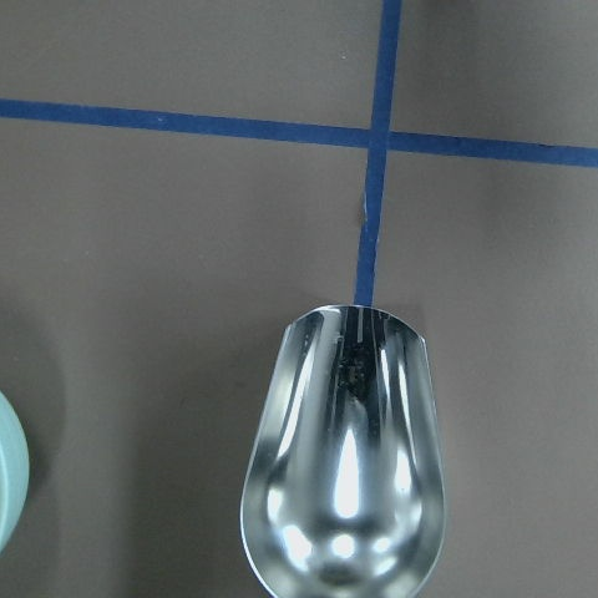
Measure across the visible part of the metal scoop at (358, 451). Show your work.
Physical span: about 9.2 cm
Edge pixels: (253, 451), (439, 451)
Span in pixels = 439 - 253 = 186 px
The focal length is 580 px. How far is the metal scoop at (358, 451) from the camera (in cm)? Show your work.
Distance = focal length * physical span / span in pixels = 580 * 9.2 / 186 = 28.7 cm
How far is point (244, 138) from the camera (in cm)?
30.8
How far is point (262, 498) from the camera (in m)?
0.276
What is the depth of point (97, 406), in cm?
31.3
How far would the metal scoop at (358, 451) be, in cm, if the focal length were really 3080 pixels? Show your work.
Distance = focal length * physical span / span in pixels = 3080 * 9.2 / 186 = 152.3 cm
